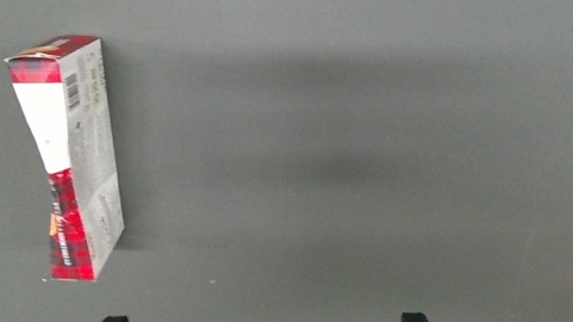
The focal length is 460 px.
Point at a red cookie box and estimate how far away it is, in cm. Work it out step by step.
Pixel: (68, 158)
Edge pixels: (50, 40), (100, 270)
Apparent span = √((100 − 50)² + (270 − 40)²) = 235 px
True span ≈ 21.8 cm
Depth = focal length × true span / apparent span = 460 × 21.8 / 235 = 42.7 cm
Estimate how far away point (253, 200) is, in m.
0.523
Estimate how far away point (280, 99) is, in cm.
47.5
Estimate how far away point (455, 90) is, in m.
0.475
